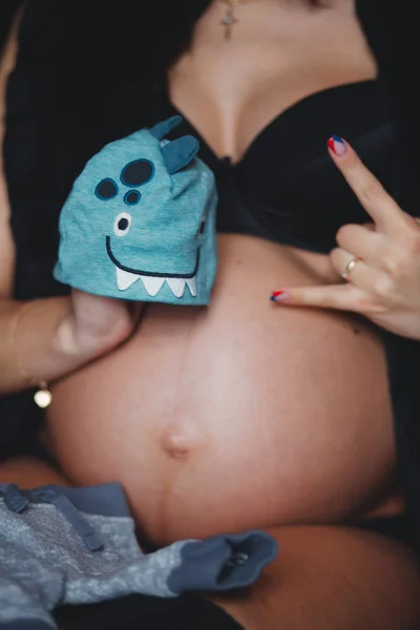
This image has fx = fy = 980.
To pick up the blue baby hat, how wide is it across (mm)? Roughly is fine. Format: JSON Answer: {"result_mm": 165}
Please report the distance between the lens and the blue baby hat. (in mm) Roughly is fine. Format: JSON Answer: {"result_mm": 847}
